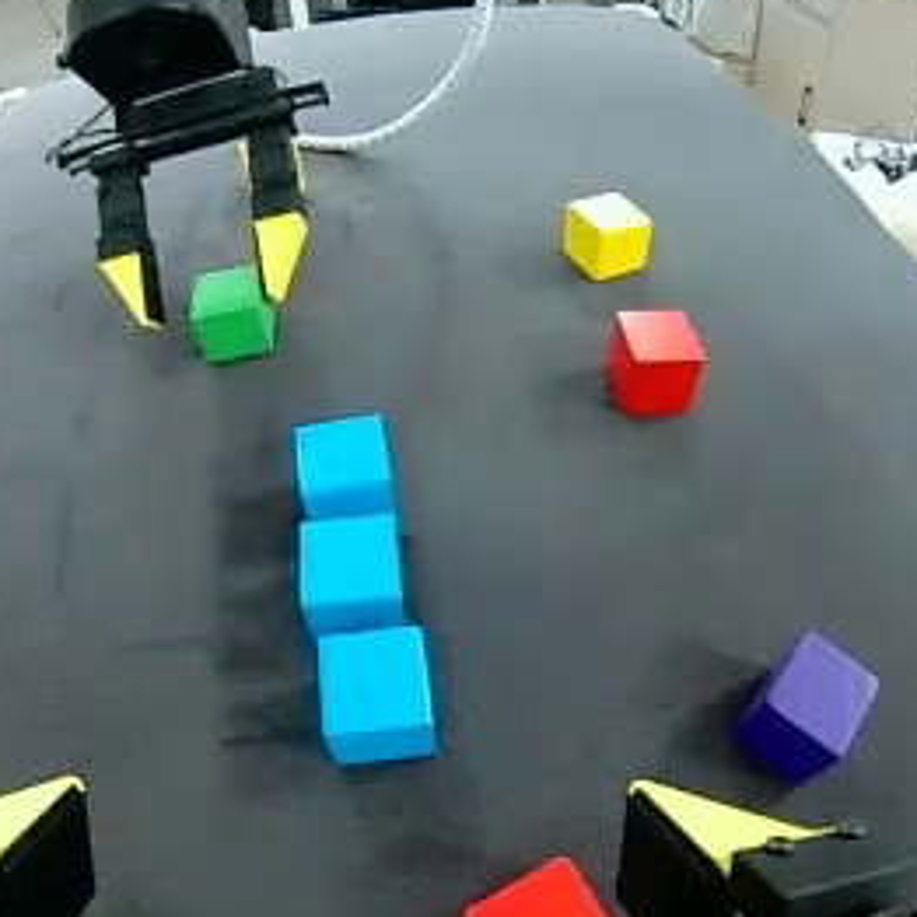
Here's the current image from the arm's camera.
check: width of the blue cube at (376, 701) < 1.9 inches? yes
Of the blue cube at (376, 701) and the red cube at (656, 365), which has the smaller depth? blue cube
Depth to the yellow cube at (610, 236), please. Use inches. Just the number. 12.1
